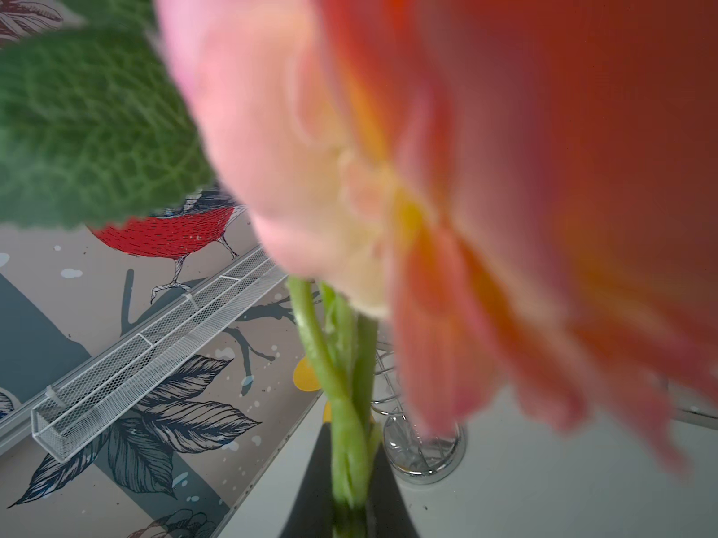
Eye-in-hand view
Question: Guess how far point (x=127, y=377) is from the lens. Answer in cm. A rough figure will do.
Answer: 44cm

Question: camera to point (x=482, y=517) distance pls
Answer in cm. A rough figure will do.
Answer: 44cm

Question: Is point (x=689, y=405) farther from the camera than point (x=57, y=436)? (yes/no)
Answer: yes

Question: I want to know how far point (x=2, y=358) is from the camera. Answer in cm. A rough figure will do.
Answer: 39cm

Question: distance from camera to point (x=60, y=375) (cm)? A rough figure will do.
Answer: 44cm

